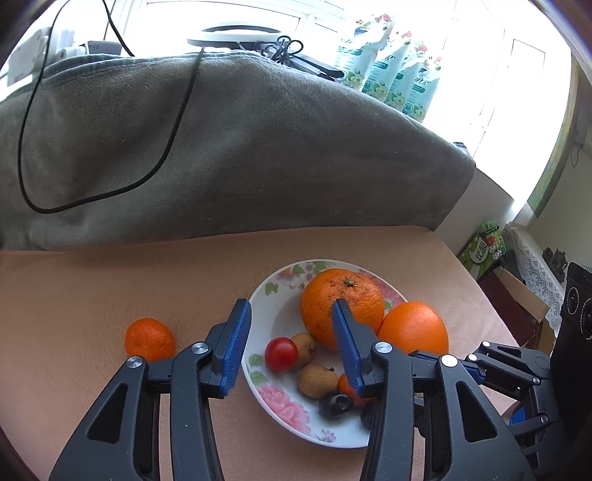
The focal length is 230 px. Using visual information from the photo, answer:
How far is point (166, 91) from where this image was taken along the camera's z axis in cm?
12.3

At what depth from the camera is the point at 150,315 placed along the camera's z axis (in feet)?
0.535

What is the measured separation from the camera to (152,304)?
0.171m

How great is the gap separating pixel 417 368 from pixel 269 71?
0.214 m

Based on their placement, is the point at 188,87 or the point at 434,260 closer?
the point at 188,87

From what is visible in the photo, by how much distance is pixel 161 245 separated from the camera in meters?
0.213

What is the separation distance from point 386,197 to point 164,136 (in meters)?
0.285

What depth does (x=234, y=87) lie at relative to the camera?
0.470 ft

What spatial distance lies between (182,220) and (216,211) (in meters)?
0.034

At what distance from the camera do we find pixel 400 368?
6.4 centimetres

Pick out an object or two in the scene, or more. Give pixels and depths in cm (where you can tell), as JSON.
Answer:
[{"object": "black cable", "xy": [176, 122]}, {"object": "grey cushion", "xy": [258, 147], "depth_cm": 17.4}]

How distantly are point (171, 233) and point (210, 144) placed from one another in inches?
3.74

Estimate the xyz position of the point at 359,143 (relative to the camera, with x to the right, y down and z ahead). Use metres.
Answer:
(0.071, -0.107, 0.215)

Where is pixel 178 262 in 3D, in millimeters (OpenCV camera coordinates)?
(-114, 17, 208)

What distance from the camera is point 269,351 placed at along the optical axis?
0.144m

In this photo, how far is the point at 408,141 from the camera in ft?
0.780

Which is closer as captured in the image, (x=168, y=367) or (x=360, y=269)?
(x=168, y=367)

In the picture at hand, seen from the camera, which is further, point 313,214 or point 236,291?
point 313,214
